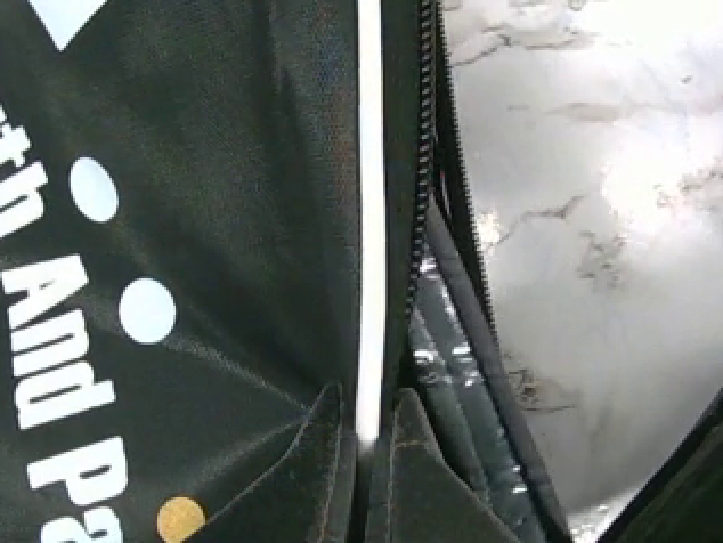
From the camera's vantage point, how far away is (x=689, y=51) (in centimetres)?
25.3

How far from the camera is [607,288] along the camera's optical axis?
0.780ft

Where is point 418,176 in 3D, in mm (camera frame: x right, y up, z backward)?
(9, 15, -143)

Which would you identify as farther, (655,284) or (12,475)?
(655,284)

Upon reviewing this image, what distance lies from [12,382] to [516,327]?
12.2cm

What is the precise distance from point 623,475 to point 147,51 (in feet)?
0.51

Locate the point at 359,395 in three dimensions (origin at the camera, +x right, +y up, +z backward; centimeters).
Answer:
(0.0, -1.9, -13.6)

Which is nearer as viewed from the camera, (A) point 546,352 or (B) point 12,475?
(B) point 12,475

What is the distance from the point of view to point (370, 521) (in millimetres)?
91

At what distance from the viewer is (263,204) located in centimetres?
17.6

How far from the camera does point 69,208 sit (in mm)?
198

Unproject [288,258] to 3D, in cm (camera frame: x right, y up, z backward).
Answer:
(-1.4, 0.2, -17.2)

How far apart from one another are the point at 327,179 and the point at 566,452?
11.1 cm

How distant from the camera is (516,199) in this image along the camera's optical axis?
0.24 metres

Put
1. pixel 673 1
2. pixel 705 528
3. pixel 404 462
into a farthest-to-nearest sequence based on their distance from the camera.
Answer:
pixel 673 1
pixel 705 528
pixel 404 462

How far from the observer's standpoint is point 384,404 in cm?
13.2

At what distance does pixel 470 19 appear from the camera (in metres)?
0.24

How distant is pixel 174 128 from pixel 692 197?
0.14m

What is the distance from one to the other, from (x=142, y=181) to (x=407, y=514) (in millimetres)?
121

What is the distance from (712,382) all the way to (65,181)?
0.564 ft

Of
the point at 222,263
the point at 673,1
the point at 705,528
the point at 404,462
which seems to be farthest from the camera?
the point at 673,1

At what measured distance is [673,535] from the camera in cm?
15.1
